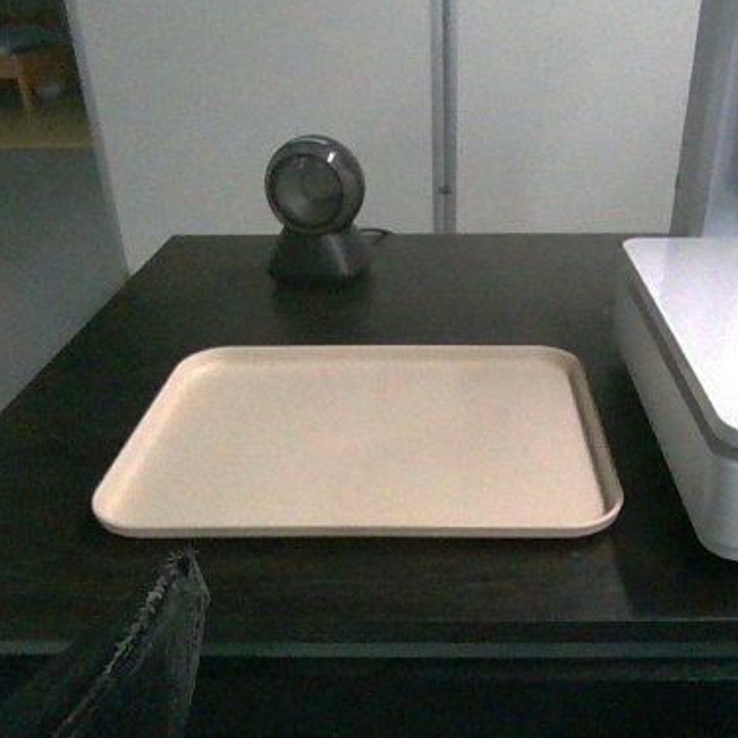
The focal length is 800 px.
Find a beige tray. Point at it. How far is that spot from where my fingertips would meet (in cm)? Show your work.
Where the fingertips would meet: pixel (524, 588), depth ≈ 10.0 cm
Beige tray: pixel (263, 441), depth ≈ 51.9 cm
Forward = object depth - fingertip depth = 51.9 - 10.0 = 41.9 cm
Right of the fingertips ≈ -13.4 cm
Down from the fingertips ≈ -0.2 cm
Straight-line distance = sqrt(forward^2 + right^2 + down^2) = sqrt(41.9^2 + (-13.4)^2 + (-0.2)^2) = 44.0 cm
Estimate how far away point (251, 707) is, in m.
0.393
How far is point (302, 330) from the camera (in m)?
0.669
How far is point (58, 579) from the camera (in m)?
0.407
